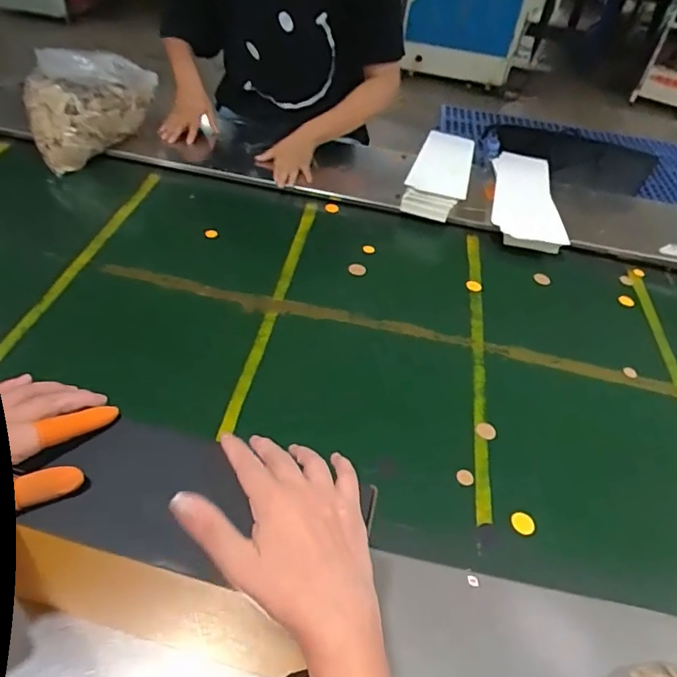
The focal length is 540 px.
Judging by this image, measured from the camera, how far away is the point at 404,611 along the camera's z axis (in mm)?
569

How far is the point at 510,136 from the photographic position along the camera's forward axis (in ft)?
4.671

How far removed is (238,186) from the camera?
1.233 m

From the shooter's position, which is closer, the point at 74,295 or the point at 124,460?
the point at 124,460

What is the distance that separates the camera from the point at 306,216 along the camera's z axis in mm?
1152

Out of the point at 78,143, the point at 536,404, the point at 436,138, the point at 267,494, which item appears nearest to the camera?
the point at 267,494

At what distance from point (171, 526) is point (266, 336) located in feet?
1.651

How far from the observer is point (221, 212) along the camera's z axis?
1.283 meters

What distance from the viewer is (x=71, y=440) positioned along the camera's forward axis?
1.372ft

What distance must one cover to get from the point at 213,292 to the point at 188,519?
0.646m

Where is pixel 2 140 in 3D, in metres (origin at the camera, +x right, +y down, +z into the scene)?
(-0.766, -0.451, 1.221)

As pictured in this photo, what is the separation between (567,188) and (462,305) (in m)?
0.436

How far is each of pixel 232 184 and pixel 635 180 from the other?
0.992 meters

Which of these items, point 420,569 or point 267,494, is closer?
point 267,494

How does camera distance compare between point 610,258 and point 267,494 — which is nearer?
point 267,494

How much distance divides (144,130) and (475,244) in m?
0.836

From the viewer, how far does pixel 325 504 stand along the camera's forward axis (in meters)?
0.373

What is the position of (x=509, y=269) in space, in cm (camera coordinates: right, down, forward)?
(35.6, -14.4, 111.8)

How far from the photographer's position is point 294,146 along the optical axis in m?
1.281

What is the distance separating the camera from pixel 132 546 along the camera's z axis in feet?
1.234

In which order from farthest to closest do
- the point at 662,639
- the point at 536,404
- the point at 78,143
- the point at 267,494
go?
the point at 78,143 → the point at 536,404 → the point at 662,639 → the point at 267,494

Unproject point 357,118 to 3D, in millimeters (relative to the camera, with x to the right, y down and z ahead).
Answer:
(49, -563, 1371)

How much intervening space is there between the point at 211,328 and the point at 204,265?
1.714ft
